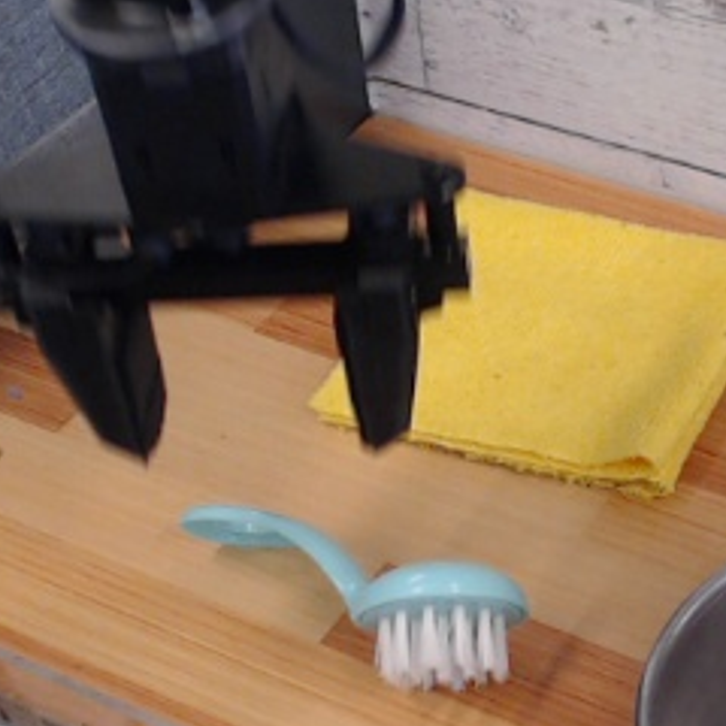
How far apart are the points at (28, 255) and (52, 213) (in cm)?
1.5
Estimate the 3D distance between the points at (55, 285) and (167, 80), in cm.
5.8
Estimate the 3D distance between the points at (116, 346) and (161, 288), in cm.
1.7
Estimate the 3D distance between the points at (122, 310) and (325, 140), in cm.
6.0
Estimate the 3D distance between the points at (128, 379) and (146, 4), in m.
0.098
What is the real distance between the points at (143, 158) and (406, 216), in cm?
5.5
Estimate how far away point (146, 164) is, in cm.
35.1
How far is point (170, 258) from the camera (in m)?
0.381
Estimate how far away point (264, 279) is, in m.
0.382
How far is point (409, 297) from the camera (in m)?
0.375
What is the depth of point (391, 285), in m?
0.372
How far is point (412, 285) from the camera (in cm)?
37.3
